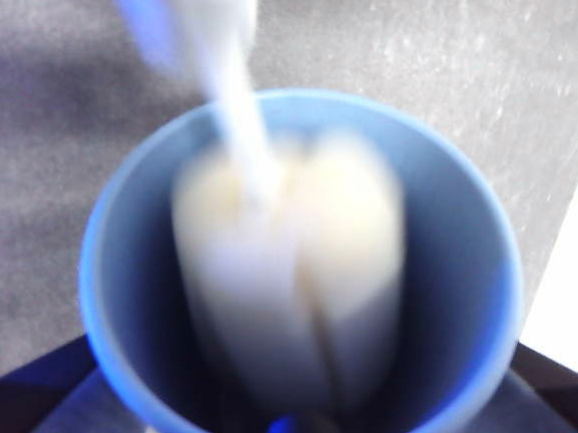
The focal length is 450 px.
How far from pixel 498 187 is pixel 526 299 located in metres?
0.362

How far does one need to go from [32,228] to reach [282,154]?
0.294 ft

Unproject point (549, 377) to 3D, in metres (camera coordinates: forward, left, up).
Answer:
(0.074, -0.043, -0.027)

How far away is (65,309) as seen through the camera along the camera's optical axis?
161 millimetres

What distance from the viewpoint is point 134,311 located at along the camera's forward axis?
84 millimetres

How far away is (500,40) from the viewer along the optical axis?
1.059 feet

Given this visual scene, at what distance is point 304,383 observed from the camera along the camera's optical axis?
0.091m

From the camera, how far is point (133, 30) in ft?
0.463

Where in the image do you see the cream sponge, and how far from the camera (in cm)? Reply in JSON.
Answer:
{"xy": [289, 281], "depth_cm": 8.7}

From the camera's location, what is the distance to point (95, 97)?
0.141 metres

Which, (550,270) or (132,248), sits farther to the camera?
(550,270)

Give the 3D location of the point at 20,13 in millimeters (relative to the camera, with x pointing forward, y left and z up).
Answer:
(119, 71, 54)

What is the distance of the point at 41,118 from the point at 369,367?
0.373 feet

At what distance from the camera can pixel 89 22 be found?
0.132 meters

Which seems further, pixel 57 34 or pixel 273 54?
pixel 273 54

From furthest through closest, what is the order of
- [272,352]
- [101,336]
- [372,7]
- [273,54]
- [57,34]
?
[372,7] → [273,54] → [57,34] → [272,352] → [101,336]

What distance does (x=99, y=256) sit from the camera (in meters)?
0.072

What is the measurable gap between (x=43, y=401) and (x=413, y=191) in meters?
0.077
